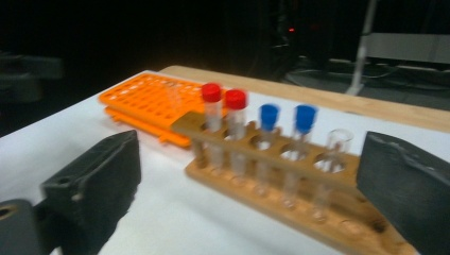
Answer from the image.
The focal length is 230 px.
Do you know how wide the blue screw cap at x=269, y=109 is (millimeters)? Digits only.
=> 14
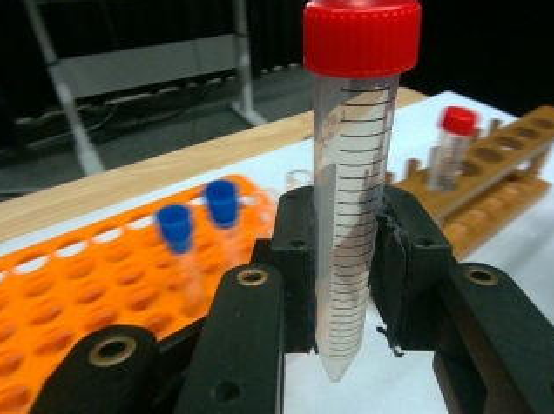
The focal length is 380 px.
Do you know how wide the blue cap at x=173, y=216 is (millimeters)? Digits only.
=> 13
